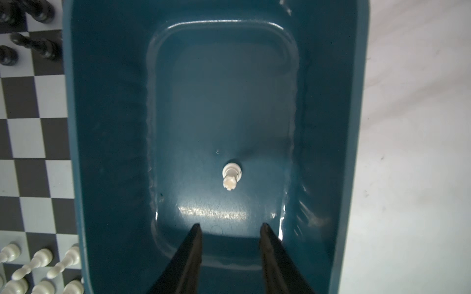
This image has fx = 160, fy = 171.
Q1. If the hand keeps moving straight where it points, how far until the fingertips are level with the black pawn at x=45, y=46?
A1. 3.8 in from the fingertips.

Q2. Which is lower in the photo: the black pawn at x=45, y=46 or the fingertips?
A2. The fingertips are lower in the photo.

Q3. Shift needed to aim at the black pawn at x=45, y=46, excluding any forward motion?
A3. Approximately 6.1 in left and 3.6 in up.

